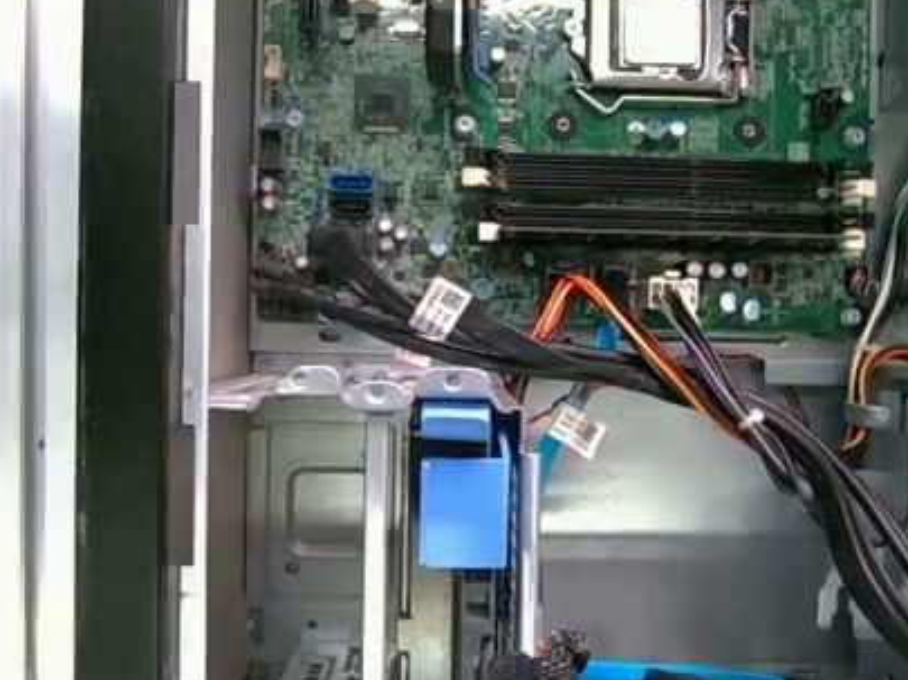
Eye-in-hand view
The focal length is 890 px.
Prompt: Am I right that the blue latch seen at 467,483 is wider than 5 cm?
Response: nope

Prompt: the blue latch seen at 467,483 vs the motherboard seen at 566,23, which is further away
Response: motherboard

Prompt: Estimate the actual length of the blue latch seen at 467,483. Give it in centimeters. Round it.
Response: 4

